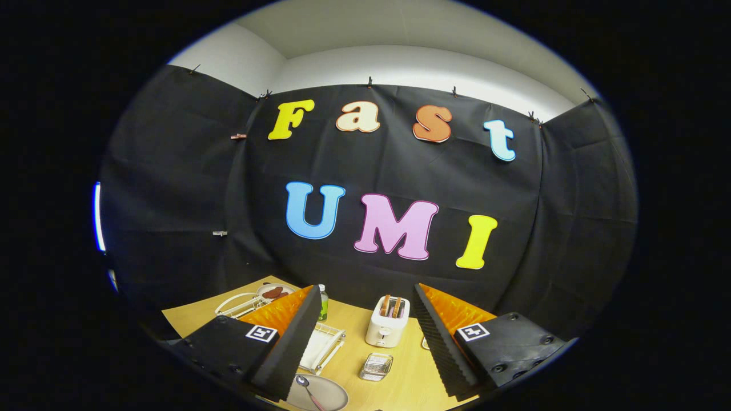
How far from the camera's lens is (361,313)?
713 mm

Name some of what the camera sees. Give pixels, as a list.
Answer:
- wooden table (400, 382)
- plate (328, 394)

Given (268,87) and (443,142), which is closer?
(443,142)

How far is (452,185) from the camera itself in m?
0.79

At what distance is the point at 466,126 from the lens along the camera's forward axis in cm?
77.4

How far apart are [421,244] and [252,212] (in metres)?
0.95

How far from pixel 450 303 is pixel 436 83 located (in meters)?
1.28

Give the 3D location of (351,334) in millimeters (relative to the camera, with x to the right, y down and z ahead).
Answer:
(-70, 519, 552)

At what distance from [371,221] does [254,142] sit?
3.081ft

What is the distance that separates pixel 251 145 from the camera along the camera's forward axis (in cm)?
95.6

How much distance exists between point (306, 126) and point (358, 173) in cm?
46.2

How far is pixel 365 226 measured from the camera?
840mm

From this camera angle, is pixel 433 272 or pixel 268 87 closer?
pixel 433 272

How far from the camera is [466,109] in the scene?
770mm

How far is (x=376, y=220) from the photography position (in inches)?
32.81

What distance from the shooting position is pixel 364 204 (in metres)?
0.84

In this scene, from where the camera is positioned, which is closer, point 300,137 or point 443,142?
point 443,142

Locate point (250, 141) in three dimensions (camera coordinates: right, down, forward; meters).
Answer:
(-0.786, -0.535, 0.958)
